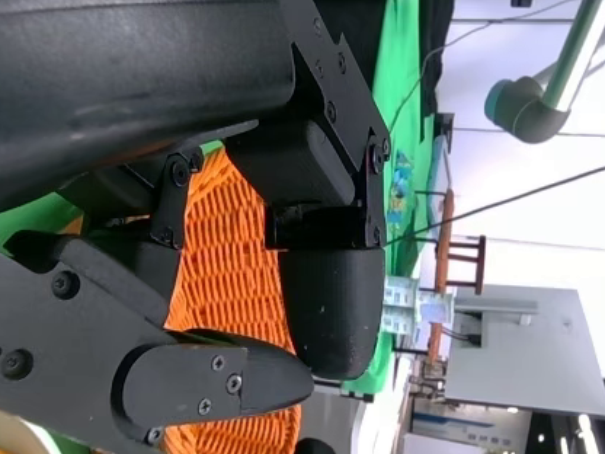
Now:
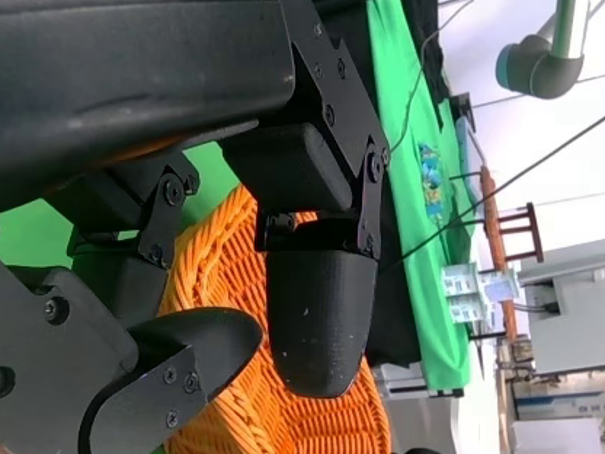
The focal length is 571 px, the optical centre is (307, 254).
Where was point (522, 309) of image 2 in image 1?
[448, 333]
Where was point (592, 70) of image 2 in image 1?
[573, 127]
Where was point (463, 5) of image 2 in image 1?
[474, 28]
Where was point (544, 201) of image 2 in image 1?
[496, 237]
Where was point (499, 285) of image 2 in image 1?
[435, 307]
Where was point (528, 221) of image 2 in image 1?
[476, 253]
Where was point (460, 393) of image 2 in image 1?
[369, 399]
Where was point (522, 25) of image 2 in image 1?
[522, 64]
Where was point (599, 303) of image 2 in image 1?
[518, 346]
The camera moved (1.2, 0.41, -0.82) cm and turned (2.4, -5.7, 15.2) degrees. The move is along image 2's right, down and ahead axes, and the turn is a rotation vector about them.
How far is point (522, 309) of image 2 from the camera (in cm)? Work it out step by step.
Same point in image 1: (448, 333)
Lens distortion: small
With the camera's turn undone = (448, 333) rotated by (-2.4, 5.7, -15.2) degrees = (530, 311)
Parallax in x = 530 - 522 = 8 px, too small to triangulate
Depth by eye ≈ 146.6 cm
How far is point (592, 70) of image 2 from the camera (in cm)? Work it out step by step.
Same point in image 1: (573, 127)
Lens distortion: small
With the camera's turn undone = (573, 127) rotated by (-2.4, 5.7, -15.2) degrees = (599, 71)
Parallax in x = 599 - 592 = 7 px, too small to triangulate
Depth by eye ≈ 183.6 cm
